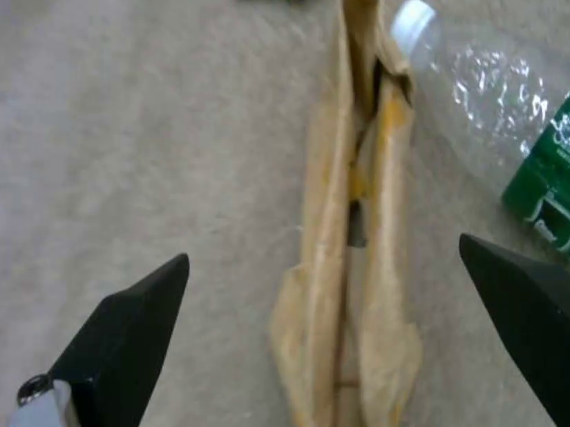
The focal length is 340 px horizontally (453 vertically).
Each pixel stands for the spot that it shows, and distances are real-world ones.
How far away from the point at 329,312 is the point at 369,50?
10.3 centimetres

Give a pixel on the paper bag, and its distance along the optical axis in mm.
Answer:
(354,261), 180 mm

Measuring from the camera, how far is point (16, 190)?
263mm

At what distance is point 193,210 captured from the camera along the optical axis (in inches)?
9.14

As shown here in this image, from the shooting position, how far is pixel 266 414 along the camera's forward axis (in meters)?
0.189

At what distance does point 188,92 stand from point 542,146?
22.5cm

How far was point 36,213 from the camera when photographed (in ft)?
0.834

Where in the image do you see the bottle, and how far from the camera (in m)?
(519, 130), 0.165 m

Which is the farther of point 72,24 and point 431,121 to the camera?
point 72,24

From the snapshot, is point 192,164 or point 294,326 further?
point 192,164

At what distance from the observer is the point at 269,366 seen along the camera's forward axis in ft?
0.642

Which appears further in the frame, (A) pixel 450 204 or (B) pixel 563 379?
(A) pixel 450 204

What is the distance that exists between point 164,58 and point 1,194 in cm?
14.5

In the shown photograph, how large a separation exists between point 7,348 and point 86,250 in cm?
6.6

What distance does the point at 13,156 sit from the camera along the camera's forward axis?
27.3 centimetres

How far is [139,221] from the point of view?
23.7 cm

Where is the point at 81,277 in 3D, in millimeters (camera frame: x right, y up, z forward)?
(-136, -32, 233)

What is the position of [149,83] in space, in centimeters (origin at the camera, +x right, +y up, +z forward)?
(-10.6, 7.6, 27.0)

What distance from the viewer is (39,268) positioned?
24.1cm
